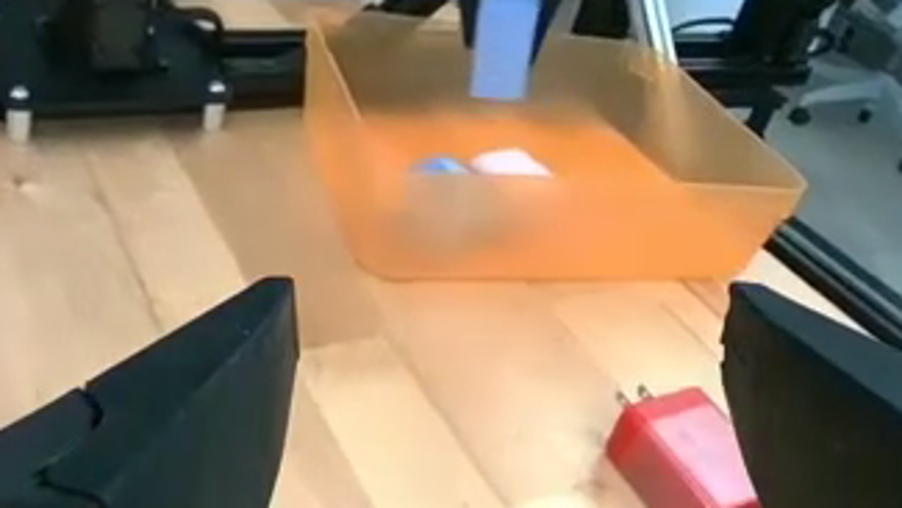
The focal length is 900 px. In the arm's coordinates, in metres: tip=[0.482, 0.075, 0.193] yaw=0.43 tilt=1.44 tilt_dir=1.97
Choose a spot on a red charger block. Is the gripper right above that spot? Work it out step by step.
Red charger block: pixel (670, 448)
Where the gripper would land: below the image
Gap right in the image: about 0.122 m
Gap up in the image: about 0.170 m
Image right, in the arm's axes = (cos(yaw), sin(yaw)) = (cos(0.43), sin(0.43)) = (0.909, 0.417)
Image up, in the arm's axes = (-sin(yaw), cos(yaw)) = (-0.417, 0.909)
Move = gap right * image right + gap up * image up = 0.122 * (0.909, 0.417) + 0.170 * (-0.417, 0.909) = (0.040, 0.205) m
New position = tip + move = (0.482, 0.075) + (0.040, 0.205) = (0.522, 0.280) m
Length of the move = sqrt(0.040^2 + 0.205^2) = 0.209 m
Lined up (within 0.02 m)? 0.209 >= 0.02, so no
